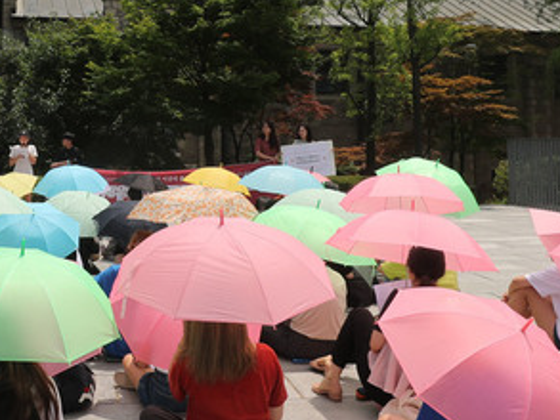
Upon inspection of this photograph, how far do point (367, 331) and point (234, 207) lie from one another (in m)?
2.10

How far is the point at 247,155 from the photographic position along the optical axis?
30296 mm

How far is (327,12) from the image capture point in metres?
32.0

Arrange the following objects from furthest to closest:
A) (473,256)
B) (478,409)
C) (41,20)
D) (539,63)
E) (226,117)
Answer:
(539,63)
(41,20)
(226,117)
(473,256)
(478,409)

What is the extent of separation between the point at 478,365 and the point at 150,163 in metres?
25.4

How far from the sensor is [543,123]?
1577 inches

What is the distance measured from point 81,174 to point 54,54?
61.7ft

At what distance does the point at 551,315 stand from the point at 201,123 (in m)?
18.9

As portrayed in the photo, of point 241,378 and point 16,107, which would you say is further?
point 16,107

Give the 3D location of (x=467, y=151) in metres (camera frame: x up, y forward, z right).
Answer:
(2.48, 34.55, 7.35)

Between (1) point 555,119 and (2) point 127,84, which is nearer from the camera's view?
(2) point 127,84

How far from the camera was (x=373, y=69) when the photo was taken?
89.1ft

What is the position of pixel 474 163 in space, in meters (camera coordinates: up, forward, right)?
(2.15, 37.04, 8.18)

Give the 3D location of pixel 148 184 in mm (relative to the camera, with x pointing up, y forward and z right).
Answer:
(520, 15898, -2687)

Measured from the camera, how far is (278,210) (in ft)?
24.7

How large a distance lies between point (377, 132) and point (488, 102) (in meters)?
4.57

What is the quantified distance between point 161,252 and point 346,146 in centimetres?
3266

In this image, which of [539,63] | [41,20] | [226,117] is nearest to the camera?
[226,117]

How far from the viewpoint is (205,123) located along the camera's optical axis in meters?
25.3

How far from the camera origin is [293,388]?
715cm

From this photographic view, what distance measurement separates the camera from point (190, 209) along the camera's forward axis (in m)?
7.80

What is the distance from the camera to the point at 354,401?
22.8 ft

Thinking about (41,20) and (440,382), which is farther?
(41,20)
